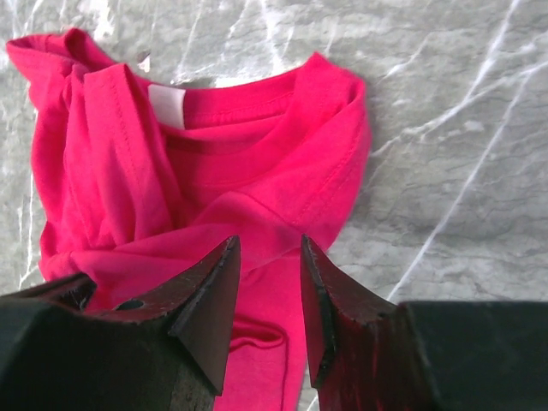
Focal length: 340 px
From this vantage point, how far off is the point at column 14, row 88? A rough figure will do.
Around 0.26 m

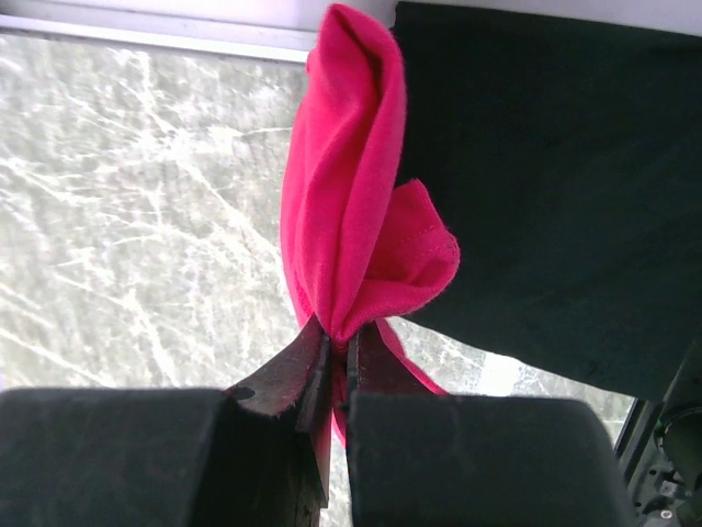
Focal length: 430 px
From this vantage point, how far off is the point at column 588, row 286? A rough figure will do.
Around 0.30 m

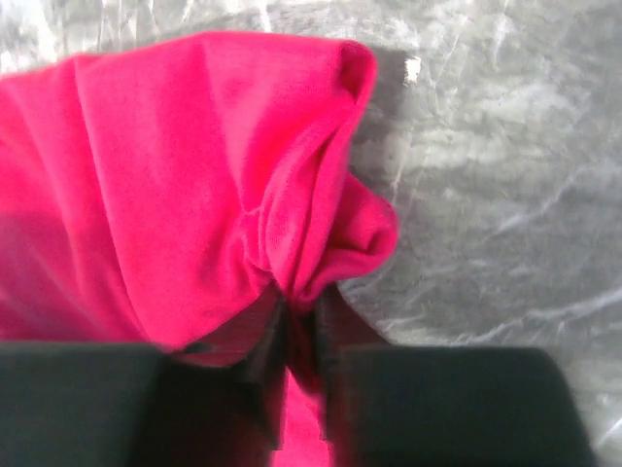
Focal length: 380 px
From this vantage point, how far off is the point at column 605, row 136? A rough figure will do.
Around 0.10 m

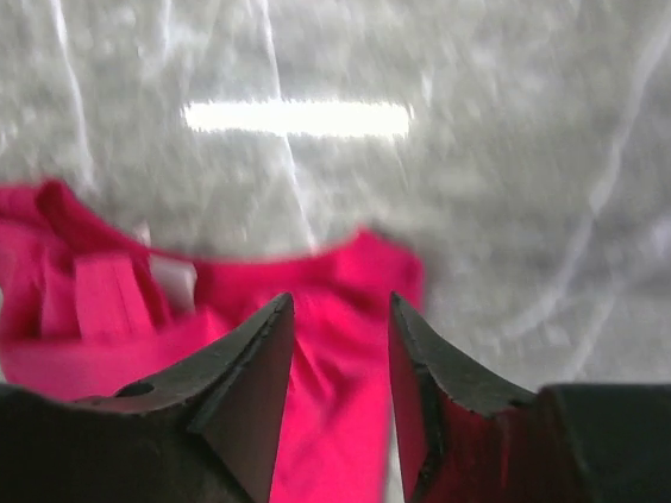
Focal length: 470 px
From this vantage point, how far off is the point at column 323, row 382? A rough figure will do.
Around 0.22 m

